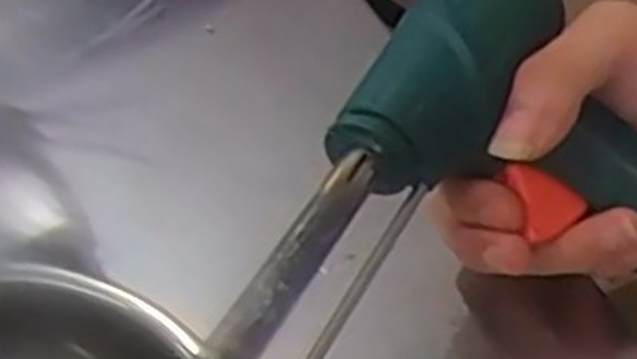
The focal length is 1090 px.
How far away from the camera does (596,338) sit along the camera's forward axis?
14.74 inches

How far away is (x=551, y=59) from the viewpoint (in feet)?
1.065

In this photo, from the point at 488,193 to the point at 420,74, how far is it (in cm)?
4.4

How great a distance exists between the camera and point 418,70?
316 millimetres

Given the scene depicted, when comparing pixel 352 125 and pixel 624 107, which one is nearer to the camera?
pixel 352 125

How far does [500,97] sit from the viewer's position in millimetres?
323

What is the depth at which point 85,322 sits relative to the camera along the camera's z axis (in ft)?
1.233

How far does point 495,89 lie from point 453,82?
0.050 ft

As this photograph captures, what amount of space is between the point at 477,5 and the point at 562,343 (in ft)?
0.390

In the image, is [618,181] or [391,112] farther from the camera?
[618,181]

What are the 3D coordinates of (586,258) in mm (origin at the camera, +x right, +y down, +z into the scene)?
(83, 25, 336)

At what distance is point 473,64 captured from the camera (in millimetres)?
320

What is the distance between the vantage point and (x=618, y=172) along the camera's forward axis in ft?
1.136

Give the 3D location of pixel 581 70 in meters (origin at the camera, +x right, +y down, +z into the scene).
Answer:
(0.078, -0.033, 0.322)

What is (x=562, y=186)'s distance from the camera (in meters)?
0.335

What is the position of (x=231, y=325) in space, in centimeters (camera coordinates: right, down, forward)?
(-2.1, 3.6, 27.2)

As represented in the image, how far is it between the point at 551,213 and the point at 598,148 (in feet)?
0.097

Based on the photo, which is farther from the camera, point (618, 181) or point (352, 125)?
point (618, 181)

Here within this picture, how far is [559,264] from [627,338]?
0.210 ft

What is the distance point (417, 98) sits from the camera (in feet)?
1.022
